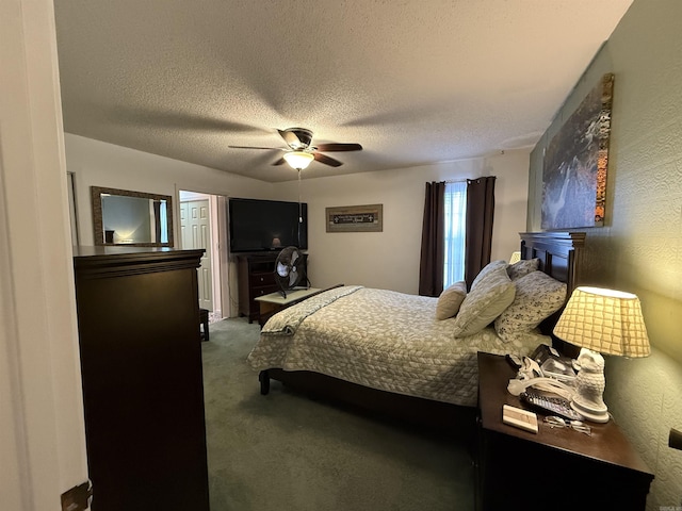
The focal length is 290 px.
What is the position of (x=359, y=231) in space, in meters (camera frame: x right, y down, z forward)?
(0.30, -0.39, 4.68)

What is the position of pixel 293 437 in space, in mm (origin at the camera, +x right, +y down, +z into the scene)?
(-321, 1231, 1956)

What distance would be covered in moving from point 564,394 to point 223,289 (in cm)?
442

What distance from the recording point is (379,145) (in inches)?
124

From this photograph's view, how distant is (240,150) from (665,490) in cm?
379

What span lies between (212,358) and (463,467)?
2613 mm

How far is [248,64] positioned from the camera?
1.65 meters

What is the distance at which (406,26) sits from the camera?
4.47ft

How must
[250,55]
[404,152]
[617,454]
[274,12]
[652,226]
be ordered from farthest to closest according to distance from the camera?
[404,152] → [250,55] → [274,12] → [652,226] → [617,454]

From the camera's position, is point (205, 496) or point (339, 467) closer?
point (205, 496)

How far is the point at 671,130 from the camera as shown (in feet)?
3.19

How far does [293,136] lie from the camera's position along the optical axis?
251cm

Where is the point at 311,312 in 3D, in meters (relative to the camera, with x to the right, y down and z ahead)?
(-0.25, 0.48, 2.42)

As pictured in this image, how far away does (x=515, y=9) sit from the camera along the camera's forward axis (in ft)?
4.15

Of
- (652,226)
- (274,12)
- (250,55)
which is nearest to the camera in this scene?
(652,226)

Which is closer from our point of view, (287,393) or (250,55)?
(250,55)

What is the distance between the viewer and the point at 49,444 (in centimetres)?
44

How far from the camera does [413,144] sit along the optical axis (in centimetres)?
312

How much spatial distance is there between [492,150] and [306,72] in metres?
2.57

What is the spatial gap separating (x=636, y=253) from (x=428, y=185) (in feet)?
9.71

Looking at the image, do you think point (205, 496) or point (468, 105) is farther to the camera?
point (468, 105)

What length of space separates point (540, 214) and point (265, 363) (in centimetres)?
278

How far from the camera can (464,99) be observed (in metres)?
2.10
